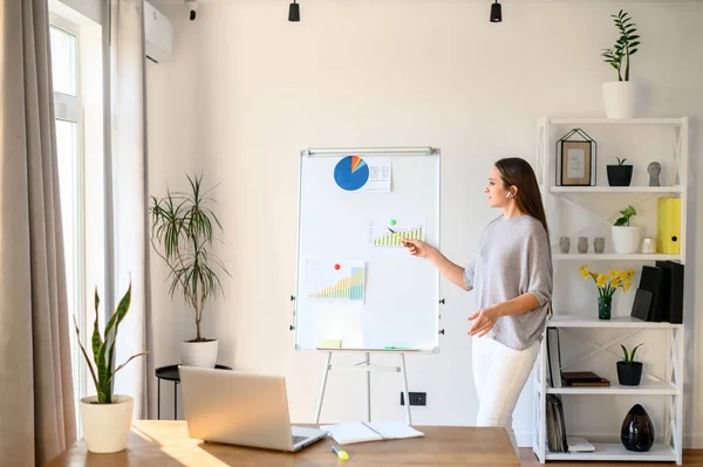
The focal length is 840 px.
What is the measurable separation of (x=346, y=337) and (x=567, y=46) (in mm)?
2172

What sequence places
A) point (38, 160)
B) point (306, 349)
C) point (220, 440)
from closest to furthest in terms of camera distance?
point (220, 440), point (38, 160), point (306, 349)

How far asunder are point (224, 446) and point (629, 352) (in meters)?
3.18

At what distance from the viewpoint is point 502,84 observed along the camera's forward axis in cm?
489

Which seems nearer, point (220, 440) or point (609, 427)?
point (220, 440)

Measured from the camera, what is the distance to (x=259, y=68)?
4.95 meters

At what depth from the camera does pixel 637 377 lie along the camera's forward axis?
474 cm

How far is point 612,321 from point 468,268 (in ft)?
4.37

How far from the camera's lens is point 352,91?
493cm

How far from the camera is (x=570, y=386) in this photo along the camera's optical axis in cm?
471

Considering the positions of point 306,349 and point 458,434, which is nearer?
point 458,434

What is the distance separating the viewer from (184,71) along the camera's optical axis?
4.97 meters

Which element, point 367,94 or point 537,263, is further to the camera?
point 367,94

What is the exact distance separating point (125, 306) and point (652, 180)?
10.7 ft

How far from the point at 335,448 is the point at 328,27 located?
3.10 meters

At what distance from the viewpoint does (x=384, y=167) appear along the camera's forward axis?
4348 millimetres

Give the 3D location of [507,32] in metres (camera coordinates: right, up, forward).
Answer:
(0.91, 1.18, 4.88)

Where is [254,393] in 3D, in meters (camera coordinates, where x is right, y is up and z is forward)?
(-0.27, -0.45, 2.36)

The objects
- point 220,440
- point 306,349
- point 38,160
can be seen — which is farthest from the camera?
point 306,349

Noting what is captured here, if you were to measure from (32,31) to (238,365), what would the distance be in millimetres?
2580

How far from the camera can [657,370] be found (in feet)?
16.2

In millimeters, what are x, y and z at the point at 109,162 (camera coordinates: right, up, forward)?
(-1211, 358, 4184)

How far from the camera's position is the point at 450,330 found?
493cm
